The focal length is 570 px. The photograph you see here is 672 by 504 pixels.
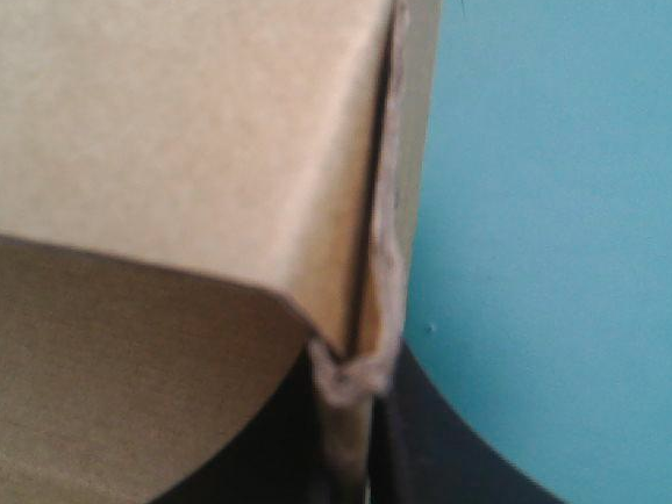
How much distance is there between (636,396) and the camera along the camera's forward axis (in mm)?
259

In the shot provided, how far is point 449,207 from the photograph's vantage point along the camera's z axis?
0.921ft

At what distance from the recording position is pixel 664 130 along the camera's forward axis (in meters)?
0.267

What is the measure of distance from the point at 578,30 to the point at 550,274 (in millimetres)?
122

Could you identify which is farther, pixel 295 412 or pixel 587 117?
pixel 587 117

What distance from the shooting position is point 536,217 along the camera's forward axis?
273mm

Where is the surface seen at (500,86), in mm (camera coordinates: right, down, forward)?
(82, -83, 282)

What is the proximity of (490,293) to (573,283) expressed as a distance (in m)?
0.038

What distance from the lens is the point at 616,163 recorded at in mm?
269

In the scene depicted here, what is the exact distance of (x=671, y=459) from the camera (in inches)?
10.04

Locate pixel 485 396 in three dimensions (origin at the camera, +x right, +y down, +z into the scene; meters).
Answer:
(0.069, 0.067, 0.270)

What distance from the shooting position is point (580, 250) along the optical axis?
26.9 centimetres

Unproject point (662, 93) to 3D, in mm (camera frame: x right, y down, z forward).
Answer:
(155, -76, 269)

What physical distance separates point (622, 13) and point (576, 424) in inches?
7.78

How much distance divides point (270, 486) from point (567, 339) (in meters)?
0.229

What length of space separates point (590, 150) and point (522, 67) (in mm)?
53

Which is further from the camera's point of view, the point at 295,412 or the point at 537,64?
the point at 537,64

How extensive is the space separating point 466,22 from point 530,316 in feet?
0.494

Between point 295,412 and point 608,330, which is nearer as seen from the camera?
point 295,412

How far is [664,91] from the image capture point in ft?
0.881

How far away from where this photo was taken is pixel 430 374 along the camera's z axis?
0.901 ft
